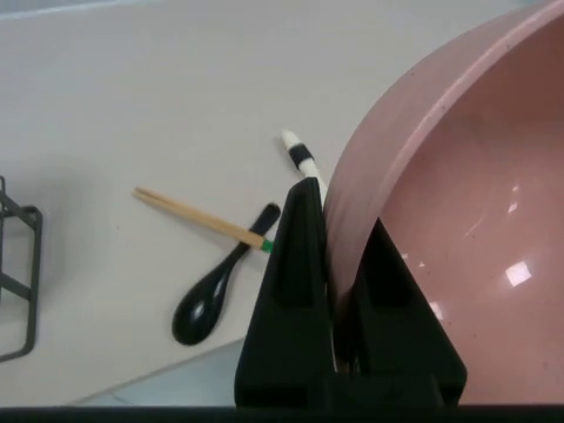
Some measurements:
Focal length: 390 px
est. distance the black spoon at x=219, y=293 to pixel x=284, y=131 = 0.233 m
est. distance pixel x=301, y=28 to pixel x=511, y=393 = 0.634 m
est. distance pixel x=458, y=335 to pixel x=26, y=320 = 0.364 m
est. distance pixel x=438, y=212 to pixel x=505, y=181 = 0.029 m
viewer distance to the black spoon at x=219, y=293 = 0.350 m
